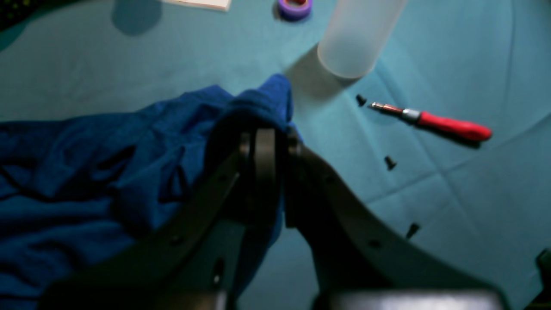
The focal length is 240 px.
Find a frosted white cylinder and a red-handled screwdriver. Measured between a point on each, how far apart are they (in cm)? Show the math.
Frosted white cylinder: pixel (357, 39), depth ~ 26.3 cm
Red-handled screwdriver: pixel (452, 127), depth ~ 28.7 cm
Gap in the image plane ~ 15.7 cm
Depth gap = 28.7 - 26.3 = 2.4 cm
Total distance = sqrt(gap in the image plane**2 + depth gap**2) = sqrt(15.7**2 + 2.4**2) = 15.9 cm
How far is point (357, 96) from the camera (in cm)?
30.4
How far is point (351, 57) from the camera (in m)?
0.285
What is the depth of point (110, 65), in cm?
29.9
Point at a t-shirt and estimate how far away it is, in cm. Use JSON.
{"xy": [86, 172], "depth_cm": 22.4}
